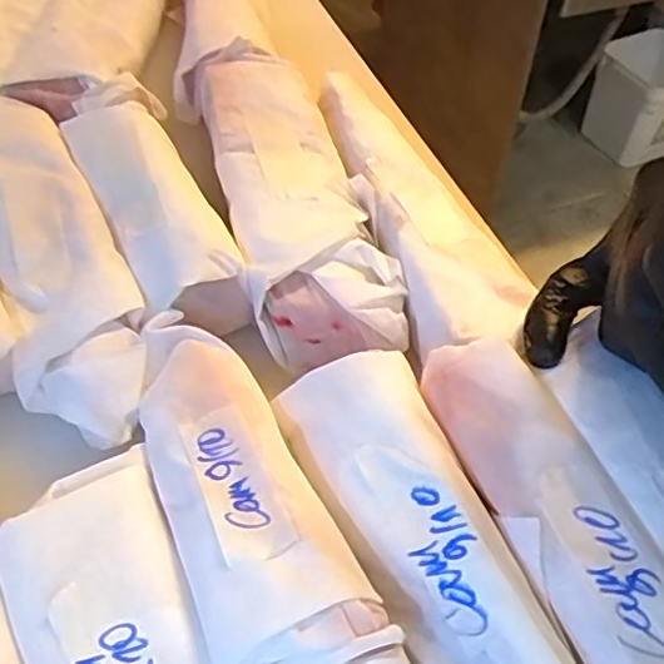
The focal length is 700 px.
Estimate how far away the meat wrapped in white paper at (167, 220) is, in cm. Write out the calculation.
Endpoints: (96, 84), (219, 335)
Physical size ≈ 13.8 cm
Apparent size = √((219 - 96)² + (335 - 84)²) = 280 px
Distance from the camera = focal length × physical size / apparent size = 700 × 13.8 / 280 = 34.5 cm
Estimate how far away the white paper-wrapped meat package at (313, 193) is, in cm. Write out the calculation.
Endpoints: (226, 51), (311, 366)
Physical size ≈ 16.4 cm
Apparent size = √((311 - 226)² + (366 - 51)²) = 326 px
Distance from the camera = focal length × physical size / apparent size = 700 × 16.4 / 326 = 35.2 cm
